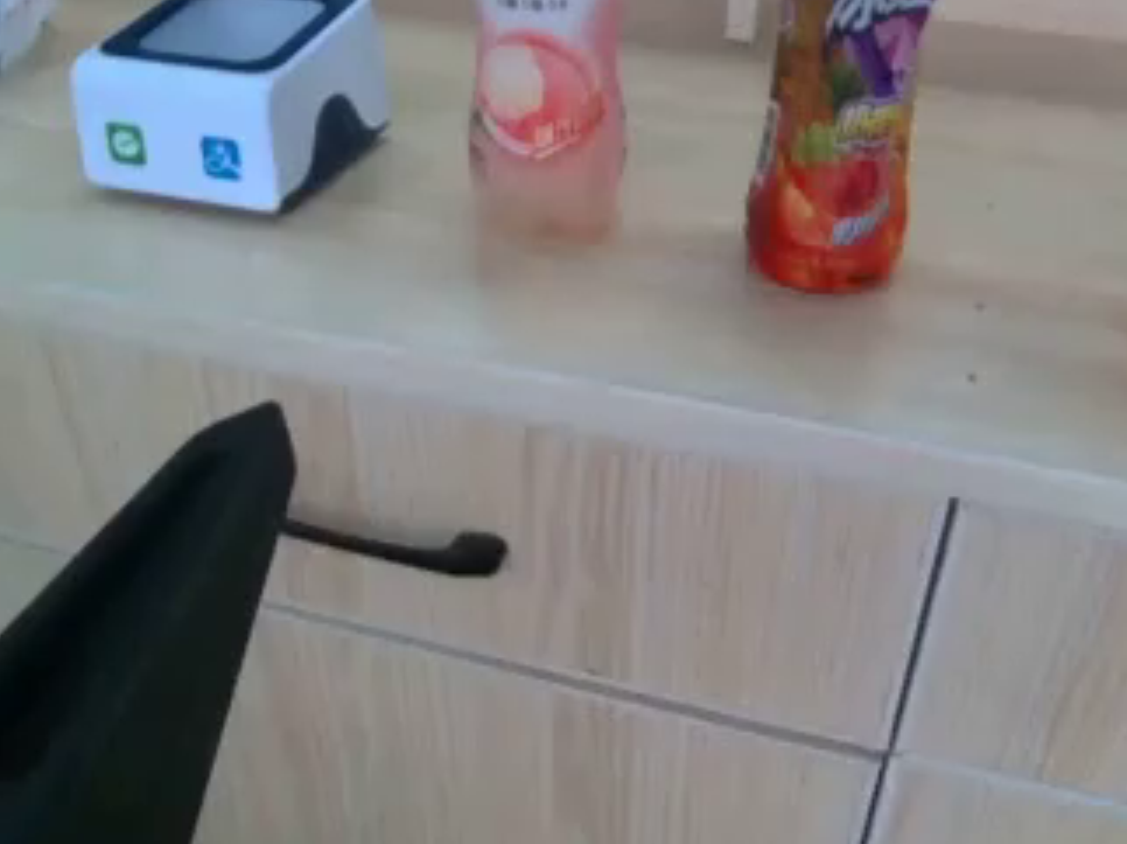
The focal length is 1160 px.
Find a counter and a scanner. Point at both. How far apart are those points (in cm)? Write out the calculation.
Counter: at (1051, 344), depth ≈ 43.8 cm
Scanner: at (229, 92), depth ≈ 46.6 cm
Difference across the image ≈ 34.0 cm
Depth difference = 46.6 - 43.8 = 2.8 cm
Straight-line distance = sqrt(difference across the image^2 + depth difference^2) = sqrt(34.0^2 + 2.8^2) = 34.1 cm
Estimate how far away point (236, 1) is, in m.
0.525
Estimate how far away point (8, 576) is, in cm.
58.5
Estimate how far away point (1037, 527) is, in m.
0.388
